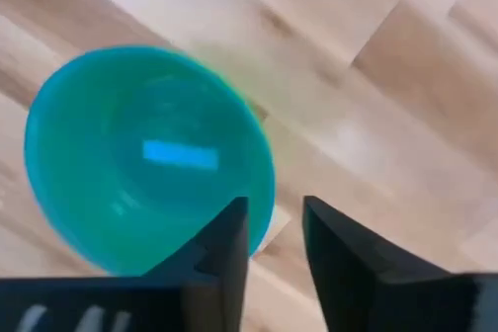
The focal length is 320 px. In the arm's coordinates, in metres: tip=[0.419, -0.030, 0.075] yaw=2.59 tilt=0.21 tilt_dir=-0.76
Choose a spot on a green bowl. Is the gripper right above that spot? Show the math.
Green bowl: at (147, 148)
Going straight down, the gripper lands at: (296, 144)
Error right in the picture ≈ -0.079 m
Error up in the picture ≈ 0.000 m
Picture right, in the arm's axes = (cos(yaw), sin(yaw)) = (cos(2.59), sin(2.59)) = (-0.852, 0.524)
Picture up, in the arm's axes = (-sin(yaw), cos(yaw)) = (-0.524, -0.852)
Move = error right × picture right + error up × picture up = -0.079 × (-0.852, 0.524) + 0.000 × (-0.524, -0.852) = (0.067, -0.041) m
Goal = tip + move = (0.419, -0.030) + (0.067, -0.041) = (0.486, -0.071) m
Length of the move = √(0.067² + (-0.041)²) = 0.079 m
Lined up (within 0.02 m)? 0.079 ≥ 0.02, so no
